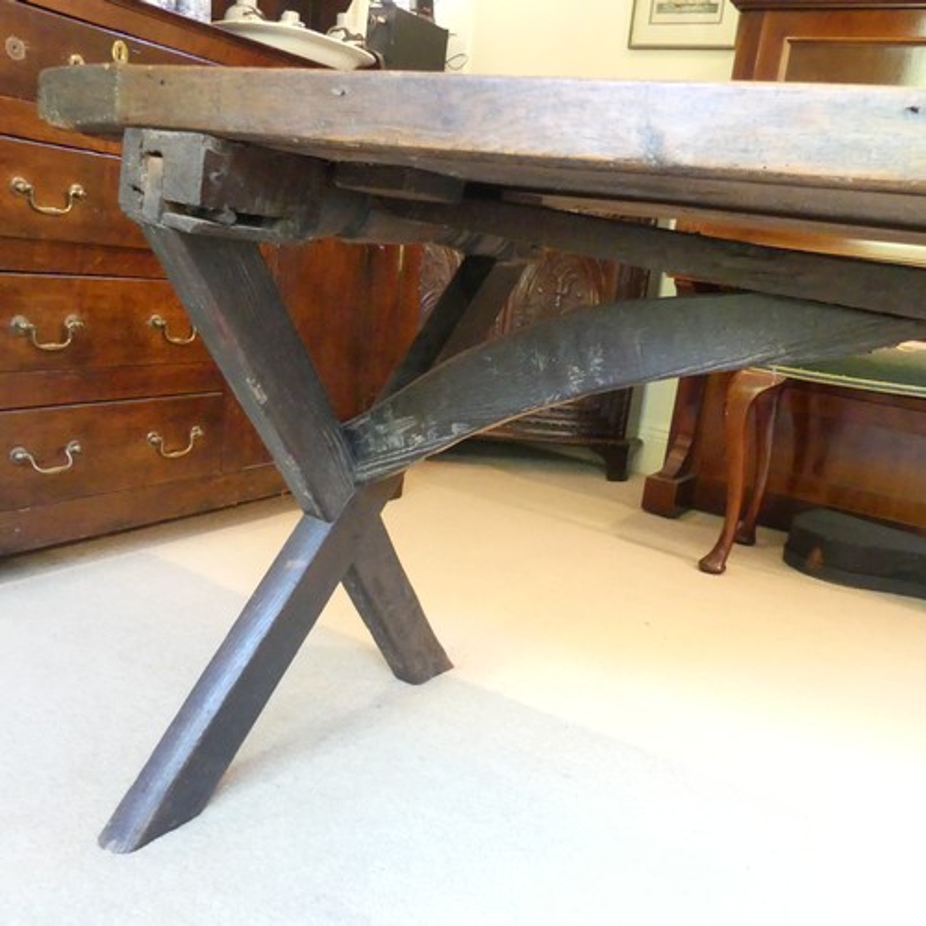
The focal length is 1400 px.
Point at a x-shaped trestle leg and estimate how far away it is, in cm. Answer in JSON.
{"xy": [317, 538], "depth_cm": 155.6}
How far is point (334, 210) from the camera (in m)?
1.45
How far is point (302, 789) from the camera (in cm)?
157.6
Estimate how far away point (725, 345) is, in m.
1.37
